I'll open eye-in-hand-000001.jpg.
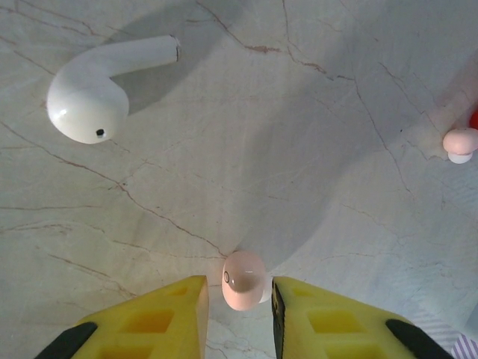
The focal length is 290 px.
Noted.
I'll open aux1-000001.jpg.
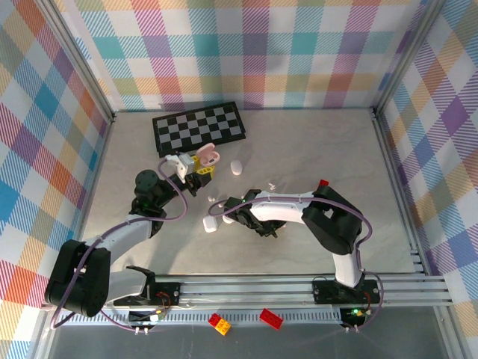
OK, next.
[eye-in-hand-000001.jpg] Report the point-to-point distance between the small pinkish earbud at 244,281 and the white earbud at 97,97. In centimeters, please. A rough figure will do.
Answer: 7 centimetres
